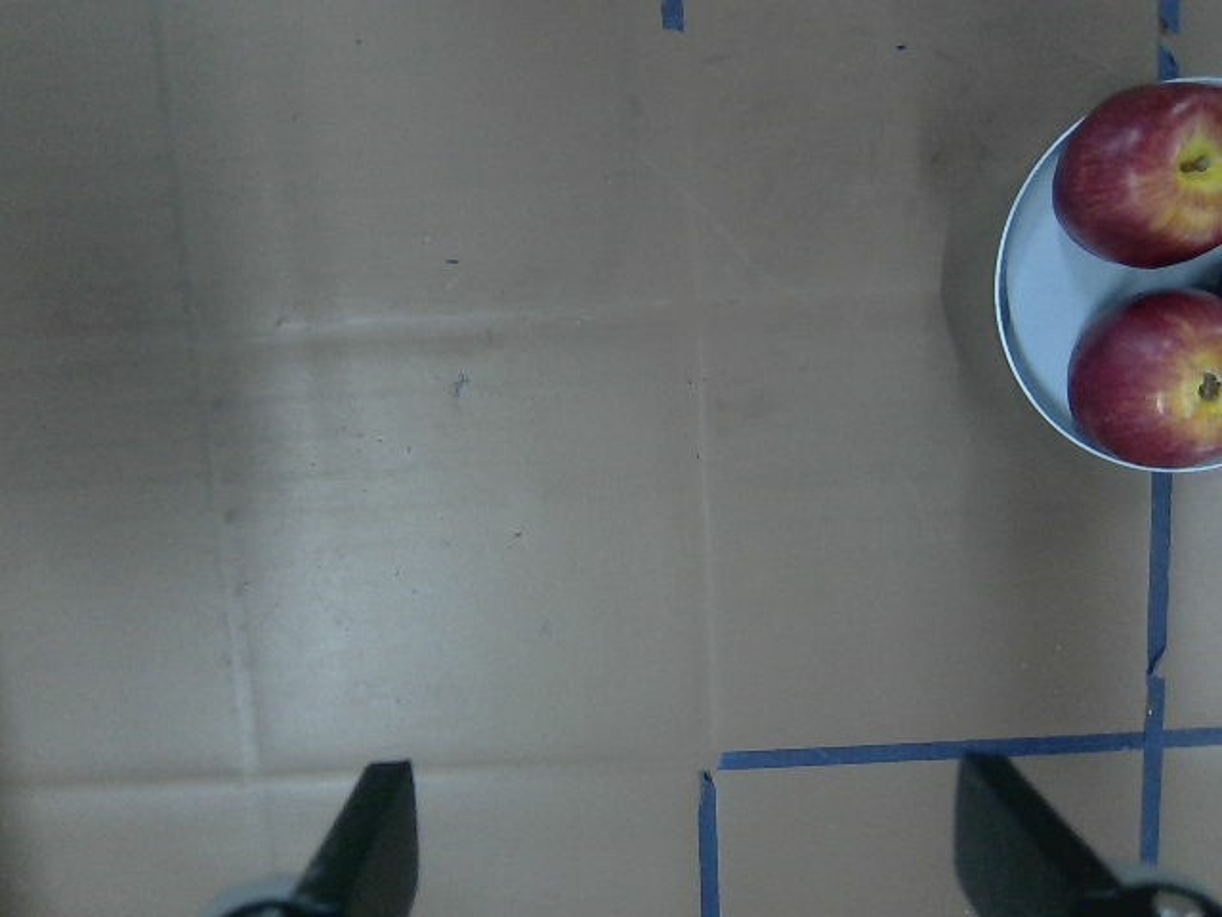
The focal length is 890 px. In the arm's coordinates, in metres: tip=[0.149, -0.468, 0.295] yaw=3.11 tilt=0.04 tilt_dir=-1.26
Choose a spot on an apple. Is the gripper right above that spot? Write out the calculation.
Apple: pixel (1138, 167)
Where the gripper would land: (651, 534)
Error right in the image ≈ 0.203 m
Error up in the image ≈ 0.159 m
Image right, in the arm's axes = (cos(yaw), sin(yaw)) = (cos(3.11), sin(3.11)) = (-1.000, 0.032)
Image up, in the arm's axes = (-sin(yaw), cos(yaw)) = (-0.032, -1.000)
Move = error right × image right + error up × image up = 0.203 × (-1.000, 0.032) + 0.159 × (-0.032, -1.000) = (-0.208, -0.153) m
Goal = tip + move = (0.149, -0.468) + (-0.208, -0.153) = (-0.059, -0.621) m
Length of the move = √((-0.208)² + (-0.153)²) = 0.258 m
Lined up (within 0.02 m)? 0.258 ≥ 0.02, so no
